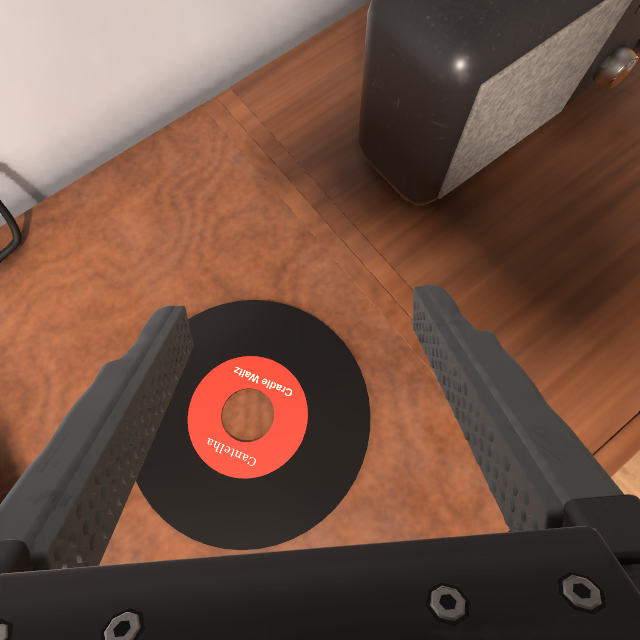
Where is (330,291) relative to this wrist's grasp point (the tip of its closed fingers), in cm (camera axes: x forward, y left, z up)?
(19.1, -1.5, 2.1)

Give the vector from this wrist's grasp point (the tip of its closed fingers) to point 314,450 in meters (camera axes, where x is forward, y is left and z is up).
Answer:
(0.153, -0.003, -0.092)

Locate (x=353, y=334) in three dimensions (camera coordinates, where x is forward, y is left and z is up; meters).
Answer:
(0.348, -0.025, -0.011)

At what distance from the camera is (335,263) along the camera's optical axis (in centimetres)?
36.6

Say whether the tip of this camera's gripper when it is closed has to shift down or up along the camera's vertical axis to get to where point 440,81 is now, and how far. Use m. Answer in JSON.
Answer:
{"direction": "up", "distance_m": 0.126}

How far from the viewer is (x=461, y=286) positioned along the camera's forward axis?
35.7 cm

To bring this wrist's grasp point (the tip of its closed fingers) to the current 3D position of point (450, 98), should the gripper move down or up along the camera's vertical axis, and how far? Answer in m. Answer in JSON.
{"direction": "up", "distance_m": 0.119}

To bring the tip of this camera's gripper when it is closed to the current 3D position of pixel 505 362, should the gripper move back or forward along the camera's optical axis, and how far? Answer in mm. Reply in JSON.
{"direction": "back", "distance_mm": 54}

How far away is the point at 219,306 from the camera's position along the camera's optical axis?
1.165 feet

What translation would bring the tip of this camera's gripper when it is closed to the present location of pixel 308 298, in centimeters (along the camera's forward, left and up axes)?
(18.9, 0.2, 1.5)

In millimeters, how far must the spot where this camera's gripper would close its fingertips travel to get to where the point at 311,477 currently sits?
183

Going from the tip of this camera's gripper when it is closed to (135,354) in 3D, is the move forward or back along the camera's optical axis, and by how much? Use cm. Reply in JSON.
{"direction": "back", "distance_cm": 3.6}

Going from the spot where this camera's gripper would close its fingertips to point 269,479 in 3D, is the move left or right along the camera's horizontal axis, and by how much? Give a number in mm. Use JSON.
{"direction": "left", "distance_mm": 28}

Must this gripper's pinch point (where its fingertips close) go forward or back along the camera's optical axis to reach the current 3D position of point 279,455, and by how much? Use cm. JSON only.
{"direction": "forward", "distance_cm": 15.2}

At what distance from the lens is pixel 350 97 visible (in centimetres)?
41.5

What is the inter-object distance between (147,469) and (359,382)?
6.29 inches

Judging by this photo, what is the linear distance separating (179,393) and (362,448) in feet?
0.45

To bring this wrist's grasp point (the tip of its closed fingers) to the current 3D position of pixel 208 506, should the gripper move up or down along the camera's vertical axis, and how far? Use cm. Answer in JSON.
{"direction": "down", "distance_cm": 12.7}

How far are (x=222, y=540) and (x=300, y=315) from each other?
16.4 cm

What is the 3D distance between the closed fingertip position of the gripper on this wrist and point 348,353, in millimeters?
177
